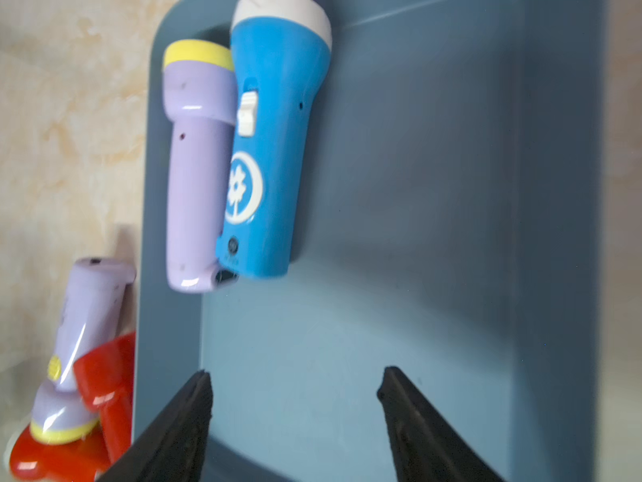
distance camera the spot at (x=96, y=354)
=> 16.2 cm
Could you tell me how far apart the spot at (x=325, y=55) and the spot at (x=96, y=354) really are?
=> 20.9 cm
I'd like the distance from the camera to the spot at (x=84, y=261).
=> 18.0 cm
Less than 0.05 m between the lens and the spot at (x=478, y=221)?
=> no
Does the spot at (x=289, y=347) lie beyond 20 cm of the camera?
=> no
